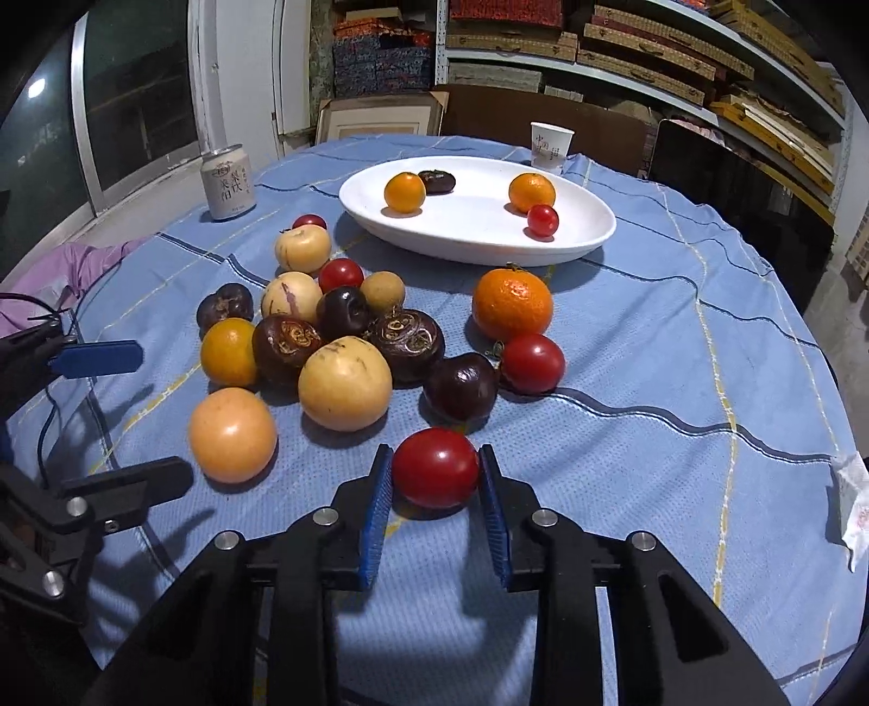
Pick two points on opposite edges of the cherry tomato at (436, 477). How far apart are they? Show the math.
Actual size ≈ 2.9 cm
Endpoints: (436, 427), (436, 509)
Size in pixels = 509 − 427 = 82 px
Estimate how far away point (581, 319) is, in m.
0.20
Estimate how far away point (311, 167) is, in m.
0.45
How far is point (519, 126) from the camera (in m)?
1.04
